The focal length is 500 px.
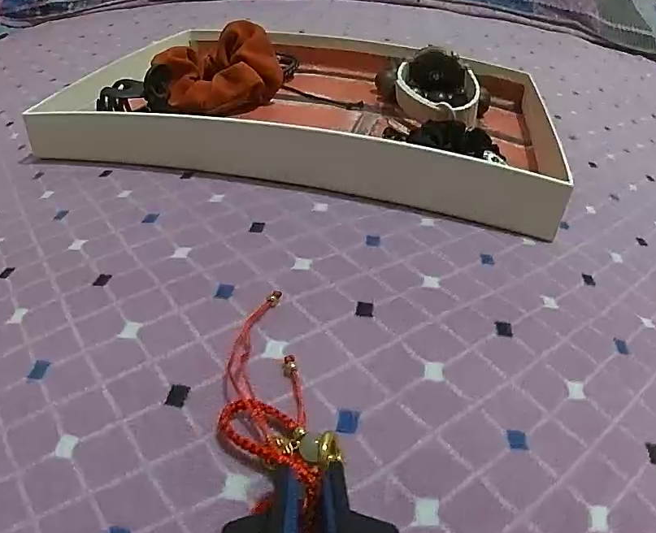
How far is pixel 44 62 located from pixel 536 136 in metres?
0.612

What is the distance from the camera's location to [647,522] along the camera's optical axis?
0.380 ft

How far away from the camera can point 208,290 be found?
0.190 metres

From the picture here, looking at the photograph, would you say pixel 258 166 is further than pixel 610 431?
Yes

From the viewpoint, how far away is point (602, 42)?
934 millimetres

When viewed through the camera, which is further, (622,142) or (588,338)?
(622,142)

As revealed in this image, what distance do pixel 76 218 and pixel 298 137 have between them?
121 mm

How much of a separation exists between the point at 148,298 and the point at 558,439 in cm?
15.5

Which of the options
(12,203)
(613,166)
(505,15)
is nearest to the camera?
(12,203)

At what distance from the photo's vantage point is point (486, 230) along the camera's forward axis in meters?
0.245

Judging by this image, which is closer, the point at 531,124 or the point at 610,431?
the point at 610,431

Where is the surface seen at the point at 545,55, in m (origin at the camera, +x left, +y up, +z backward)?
(-0.319, 0.324, -0.652)

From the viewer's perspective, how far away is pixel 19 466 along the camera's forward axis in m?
0.121

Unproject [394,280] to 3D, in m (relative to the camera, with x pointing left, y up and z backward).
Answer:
(-0.027, -0.005, -0.203)

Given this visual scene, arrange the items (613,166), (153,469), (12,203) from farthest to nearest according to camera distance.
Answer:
(613,166) > (12,203) > (153,469)

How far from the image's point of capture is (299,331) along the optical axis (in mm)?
175

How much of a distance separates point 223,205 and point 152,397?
0.123m

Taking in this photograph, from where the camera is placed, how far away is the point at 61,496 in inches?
4.55

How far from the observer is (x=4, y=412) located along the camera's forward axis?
137 millimetres

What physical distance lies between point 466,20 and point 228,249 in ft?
2.764

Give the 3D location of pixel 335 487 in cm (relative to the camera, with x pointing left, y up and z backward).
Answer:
(-0.2, -4.8, -10.2)

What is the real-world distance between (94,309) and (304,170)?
129 mm

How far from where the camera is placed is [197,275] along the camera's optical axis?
0.652 feet
